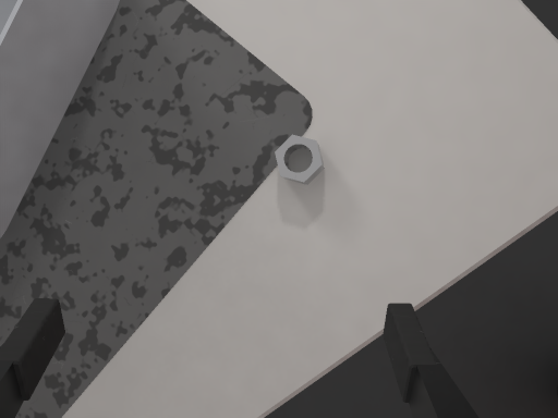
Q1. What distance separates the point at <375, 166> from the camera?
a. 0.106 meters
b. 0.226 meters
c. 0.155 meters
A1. b. 0.226 meters

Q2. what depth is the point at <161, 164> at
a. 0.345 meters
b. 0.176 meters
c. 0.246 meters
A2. c. 0.246 meters

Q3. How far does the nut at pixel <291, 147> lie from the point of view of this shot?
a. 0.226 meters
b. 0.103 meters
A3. a. 0.226 meters

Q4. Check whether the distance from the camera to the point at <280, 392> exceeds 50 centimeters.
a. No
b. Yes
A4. a. No

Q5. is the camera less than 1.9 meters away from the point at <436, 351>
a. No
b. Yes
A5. b. Yes

